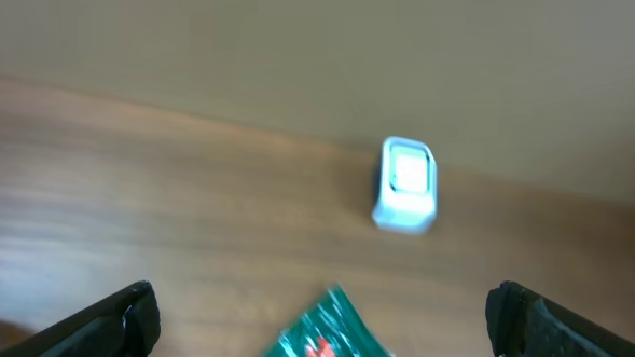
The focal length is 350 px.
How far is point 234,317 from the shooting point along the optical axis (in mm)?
438

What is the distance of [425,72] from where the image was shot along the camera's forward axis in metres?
0.52

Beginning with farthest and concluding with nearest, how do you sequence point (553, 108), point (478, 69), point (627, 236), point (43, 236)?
point (627, 236) > point (553, 108) > point (478, 69) > point (43, 236)

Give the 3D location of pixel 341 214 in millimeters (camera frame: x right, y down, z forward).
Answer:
(39, 57, 567)

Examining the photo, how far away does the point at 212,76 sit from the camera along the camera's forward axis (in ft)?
1.76

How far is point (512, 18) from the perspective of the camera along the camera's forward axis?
441 millimetres

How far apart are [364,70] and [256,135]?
22.3cm

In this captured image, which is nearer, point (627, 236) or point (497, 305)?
point (497, 305)

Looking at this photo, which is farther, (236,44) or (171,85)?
(171,85)

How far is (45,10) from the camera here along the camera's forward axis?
463 mm

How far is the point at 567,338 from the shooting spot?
0.217 feet

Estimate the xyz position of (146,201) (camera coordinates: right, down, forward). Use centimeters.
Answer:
(-24.3, 3.2, 50.1)

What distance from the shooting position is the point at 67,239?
1.462 ft

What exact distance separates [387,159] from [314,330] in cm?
27.4

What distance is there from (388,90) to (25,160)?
21.00 inches

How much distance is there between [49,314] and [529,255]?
714 mm

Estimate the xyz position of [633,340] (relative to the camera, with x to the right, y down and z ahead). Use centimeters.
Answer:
(52.2, 26.7, 55.9)

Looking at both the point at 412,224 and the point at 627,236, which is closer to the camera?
the point at 412,224

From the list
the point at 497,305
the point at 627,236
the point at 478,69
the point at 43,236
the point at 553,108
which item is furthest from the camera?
the point at 627,236

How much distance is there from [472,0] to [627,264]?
2.019 feet

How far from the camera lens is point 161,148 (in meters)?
0.56

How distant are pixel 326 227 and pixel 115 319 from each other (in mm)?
473

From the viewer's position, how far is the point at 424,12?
1.448 feet
